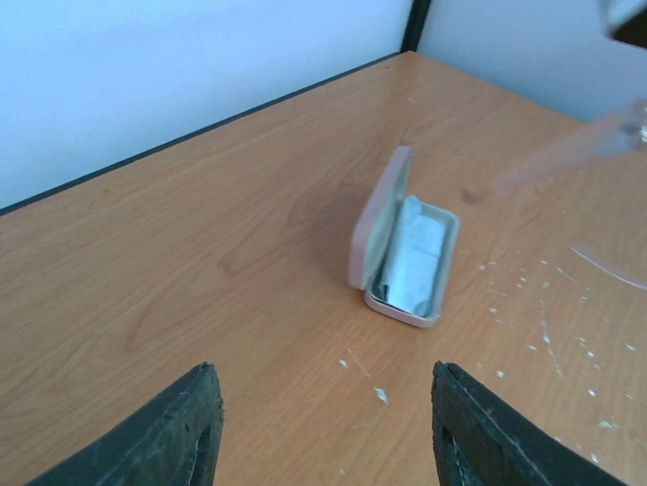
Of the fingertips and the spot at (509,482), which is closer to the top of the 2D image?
the fingertips

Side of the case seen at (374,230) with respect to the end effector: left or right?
right

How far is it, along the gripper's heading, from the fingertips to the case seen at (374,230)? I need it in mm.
231

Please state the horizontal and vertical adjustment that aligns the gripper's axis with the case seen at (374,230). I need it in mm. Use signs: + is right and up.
[41, -55]

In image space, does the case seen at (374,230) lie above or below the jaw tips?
above

